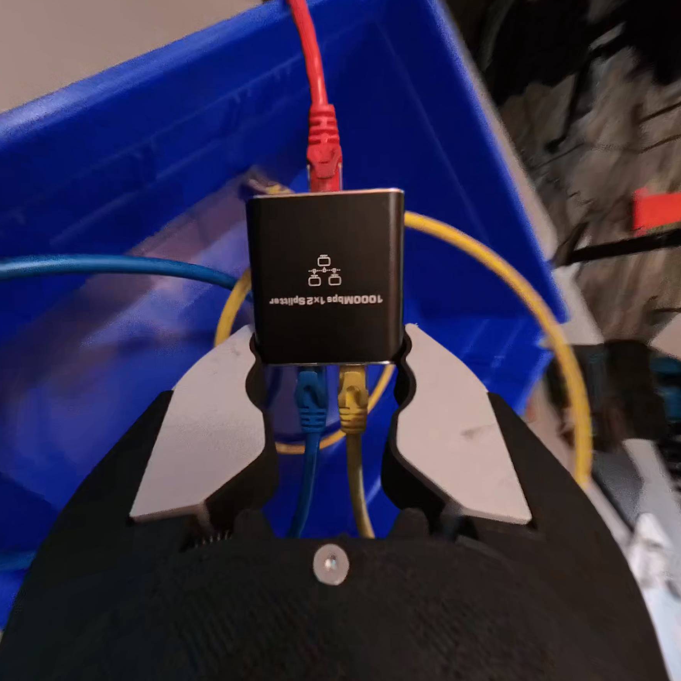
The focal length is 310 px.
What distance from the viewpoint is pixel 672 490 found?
715mm

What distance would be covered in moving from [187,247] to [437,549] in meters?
0.190

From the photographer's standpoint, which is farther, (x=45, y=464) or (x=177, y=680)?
(x=45, y=464)

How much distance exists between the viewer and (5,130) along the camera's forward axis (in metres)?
0.069

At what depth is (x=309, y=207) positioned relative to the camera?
0.102 m

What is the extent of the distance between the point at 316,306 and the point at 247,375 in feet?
0.107

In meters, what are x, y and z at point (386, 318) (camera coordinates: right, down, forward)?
(0.016, -0.008, 0.107)

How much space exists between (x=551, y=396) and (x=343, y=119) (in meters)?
0.405

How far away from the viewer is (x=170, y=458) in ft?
0.227

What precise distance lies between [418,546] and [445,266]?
0.687 ft

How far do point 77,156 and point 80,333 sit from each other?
0.321ft

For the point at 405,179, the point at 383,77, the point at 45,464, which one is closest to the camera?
the point at 45,464

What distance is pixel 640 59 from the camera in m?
1.409

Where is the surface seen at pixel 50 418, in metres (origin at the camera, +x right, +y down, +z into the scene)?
(-0.141, 0.038, 0.146)

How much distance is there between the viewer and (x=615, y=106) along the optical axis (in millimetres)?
2266

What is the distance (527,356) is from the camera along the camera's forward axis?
206mm

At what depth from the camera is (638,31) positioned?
1298 millimetres

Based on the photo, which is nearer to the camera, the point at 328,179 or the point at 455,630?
the point at 455,630

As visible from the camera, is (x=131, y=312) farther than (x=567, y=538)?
Yes

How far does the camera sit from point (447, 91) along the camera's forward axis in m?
0.161

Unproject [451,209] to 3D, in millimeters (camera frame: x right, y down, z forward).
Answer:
(70, -83, 202)

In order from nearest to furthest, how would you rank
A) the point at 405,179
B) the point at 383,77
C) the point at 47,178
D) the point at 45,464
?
1. the point at 47,178
2. the point at 45,464
3. the point at 383,77
4. the point at 405,179

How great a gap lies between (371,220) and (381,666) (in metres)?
0.103
